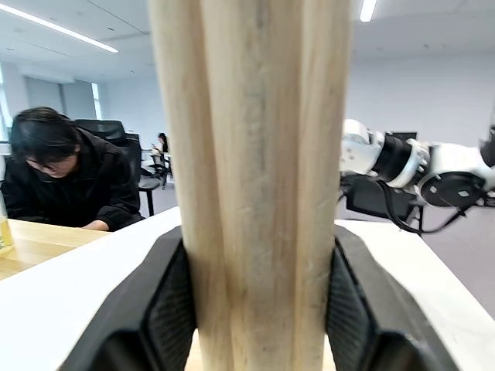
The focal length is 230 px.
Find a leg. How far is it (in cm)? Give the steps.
Location: (255, 154)
Endpoints: (176, 185), (337, 185)
Span in pixels = 337 - 176 = 161 px
Actual span ≈ 4.4 cm
Distance = focal length * actual span / span in pixels = 230 * 4.4 / 161 = 6.3 cm
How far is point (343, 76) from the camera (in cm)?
5.6
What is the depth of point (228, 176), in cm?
6.2
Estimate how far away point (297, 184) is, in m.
0.062
